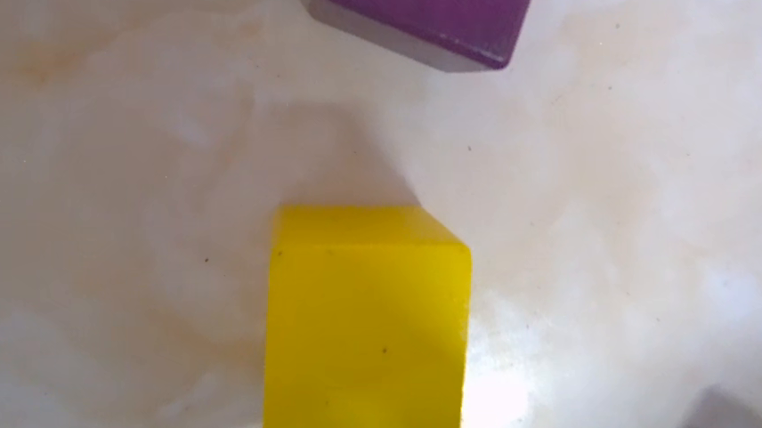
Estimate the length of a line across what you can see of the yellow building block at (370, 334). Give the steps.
True size ≈ 3.0 cm
Opposite edges: (266, 331), (466, 338)
Size in pixels = √((466 - 266)² + (338 - 331)²) = 200 px
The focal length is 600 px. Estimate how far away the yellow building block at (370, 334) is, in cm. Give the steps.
Depth = focal length × true size / size in pixels = 600 × 3.0 / 200 = 9.0 cm
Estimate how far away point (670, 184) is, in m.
0.129
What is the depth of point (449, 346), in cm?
9.0
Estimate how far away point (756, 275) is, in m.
0.136
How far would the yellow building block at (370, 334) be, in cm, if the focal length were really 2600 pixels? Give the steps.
Depth = focal length × true size / size in pixels = 2600 × 3.0 / 200 = 39.0 cm
